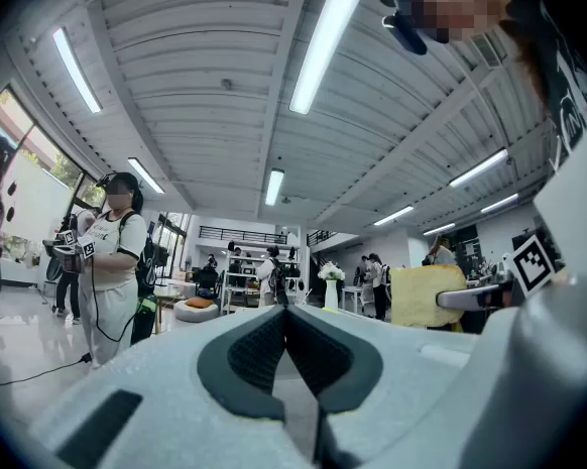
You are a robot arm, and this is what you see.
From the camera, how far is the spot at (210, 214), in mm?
~4182 mm.
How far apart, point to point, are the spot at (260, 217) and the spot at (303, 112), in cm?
~352.9 cm.
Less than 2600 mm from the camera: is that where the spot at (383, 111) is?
Yes.
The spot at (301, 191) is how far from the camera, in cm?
~336.9 cm.
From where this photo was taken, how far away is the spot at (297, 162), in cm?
~249.3 cm.
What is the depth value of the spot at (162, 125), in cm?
~147.7 cm.
